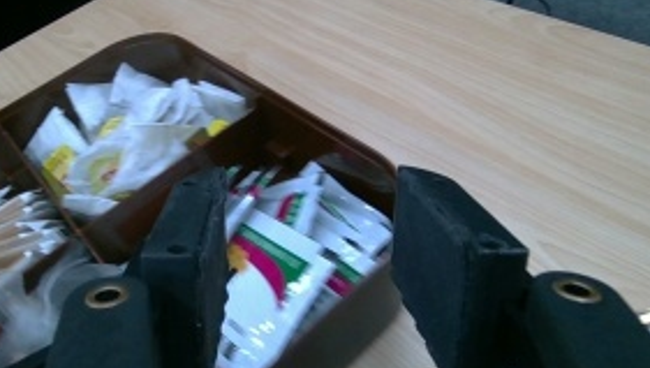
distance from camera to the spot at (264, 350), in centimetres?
20.3 centimeters
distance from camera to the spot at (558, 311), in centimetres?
6.6 centimeters
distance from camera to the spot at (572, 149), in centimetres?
31.2 centimeters
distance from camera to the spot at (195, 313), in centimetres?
7.1 centimeters
